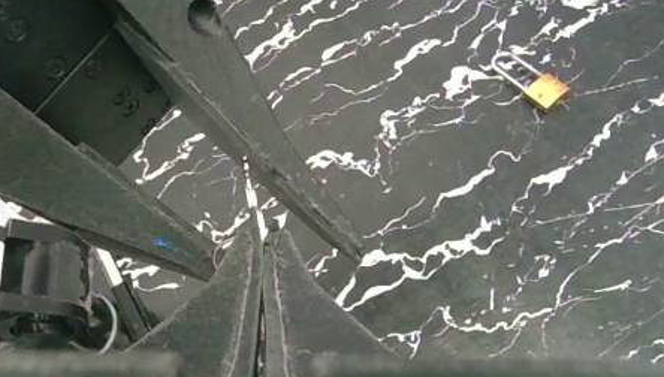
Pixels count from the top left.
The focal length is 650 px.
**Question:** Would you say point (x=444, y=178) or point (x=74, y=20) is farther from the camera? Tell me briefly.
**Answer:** Point (x=444, y=178) sits farther back.

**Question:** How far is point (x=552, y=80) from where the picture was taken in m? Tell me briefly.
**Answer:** The depth is 0.587 meters.

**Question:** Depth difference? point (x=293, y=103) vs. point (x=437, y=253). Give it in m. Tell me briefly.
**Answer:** It's 0.092 meters farther away.

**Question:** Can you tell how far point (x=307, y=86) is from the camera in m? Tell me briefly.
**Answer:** 0.633 meters, roughly.

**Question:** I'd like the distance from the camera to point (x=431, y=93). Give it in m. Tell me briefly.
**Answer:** That's 0.609 meters.

